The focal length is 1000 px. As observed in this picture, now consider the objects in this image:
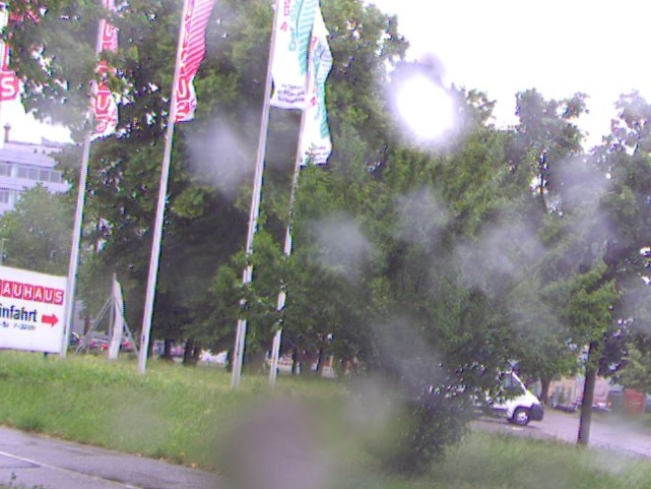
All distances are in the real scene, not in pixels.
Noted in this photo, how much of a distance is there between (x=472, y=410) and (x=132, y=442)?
186 inches

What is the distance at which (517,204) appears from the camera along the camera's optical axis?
13.2 meters

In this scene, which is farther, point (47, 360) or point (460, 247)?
point (47, 360)

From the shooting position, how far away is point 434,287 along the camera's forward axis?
1384 centimetres

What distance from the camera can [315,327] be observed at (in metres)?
13.5

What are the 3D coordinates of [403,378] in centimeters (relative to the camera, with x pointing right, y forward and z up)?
(105, 1345, -172)

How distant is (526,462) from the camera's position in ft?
49.5

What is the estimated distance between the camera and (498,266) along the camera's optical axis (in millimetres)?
13323

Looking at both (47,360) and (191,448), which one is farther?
(47,360)

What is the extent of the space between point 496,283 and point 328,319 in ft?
7.56

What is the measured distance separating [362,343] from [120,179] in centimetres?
4306

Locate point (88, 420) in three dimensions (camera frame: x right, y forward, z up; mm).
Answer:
(-3584, 15917, -2623)

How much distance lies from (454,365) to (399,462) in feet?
4.90

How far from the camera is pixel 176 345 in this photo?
184 feet

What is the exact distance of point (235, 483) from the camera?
39.1ft

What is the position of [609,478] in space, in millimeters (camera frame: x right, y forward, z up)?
(3903, 13174, -3053)

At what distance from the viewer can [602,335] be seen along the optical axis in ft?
44.6

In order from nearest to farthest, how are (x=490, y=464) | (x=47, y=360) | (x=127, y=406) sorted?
(x=490, y=464) < (x=127, y=406) < (x=47, y=360)

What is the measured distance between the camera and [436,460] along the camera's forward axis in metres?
13.1

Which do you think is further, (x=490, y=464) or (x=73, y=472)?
(x=490, y=464)

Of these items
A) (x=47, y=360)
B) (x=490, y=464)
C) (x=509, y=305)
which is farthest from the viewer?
(x=47, y=360)

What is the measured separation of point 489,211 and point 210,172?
3629 centimetres

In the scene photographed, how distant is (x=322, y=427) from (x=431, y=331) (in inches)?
254
